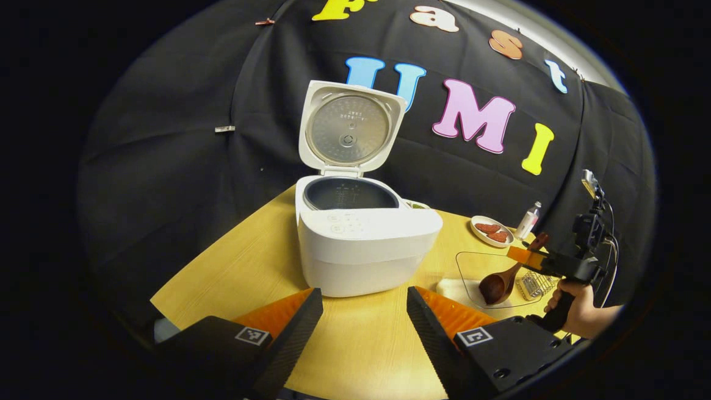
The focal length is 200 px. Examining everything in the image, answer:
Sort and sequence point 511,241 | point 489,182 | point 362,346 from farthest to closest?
point 489,182, point 511,241, point 362,346

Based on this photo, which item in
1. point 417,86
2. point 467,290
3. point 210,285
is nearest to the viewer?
point 210,285

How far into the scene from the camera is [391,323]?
0.273m

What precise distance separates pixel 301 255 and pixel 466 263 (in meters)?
0.435

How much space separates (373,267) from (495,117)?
2.792ft

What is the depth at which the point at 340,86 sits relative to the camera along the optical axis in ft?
1.165

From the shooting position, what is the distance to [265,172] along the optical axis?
2.860ft

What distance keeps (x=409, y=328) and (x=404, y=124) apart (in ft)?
2.508

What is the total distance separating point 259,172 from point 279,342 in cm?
93.9

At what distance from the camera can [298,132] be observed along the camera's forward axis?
31.55 inches

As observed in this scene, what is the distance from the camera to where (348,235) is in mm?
239

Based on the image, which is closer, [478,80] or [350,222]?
[350,222]

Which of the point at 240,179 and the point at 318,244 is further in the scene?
the point at 240,179

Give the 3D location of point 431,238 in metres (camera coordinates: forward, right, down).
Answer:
(0.286, 0.120, 0.069)

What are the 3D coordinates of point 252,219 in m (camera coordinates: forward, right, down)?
(0.511, -0.299, 0.062)

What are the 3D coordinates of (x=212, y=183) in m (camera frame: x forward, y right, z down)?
(0.729, -0.669, -0.089)

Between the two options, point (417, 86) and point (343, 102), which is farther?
point (417, 86)

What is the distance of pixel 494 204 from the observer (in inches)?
30.61

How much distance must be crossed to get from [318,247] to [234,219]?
2.949 feet

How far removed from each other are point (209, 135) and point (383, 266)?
34.47 inches

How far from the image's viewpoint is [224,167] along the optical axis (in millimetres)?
782

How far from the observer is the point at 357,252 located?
250 mm

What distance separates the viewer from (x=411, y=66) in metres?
0.600
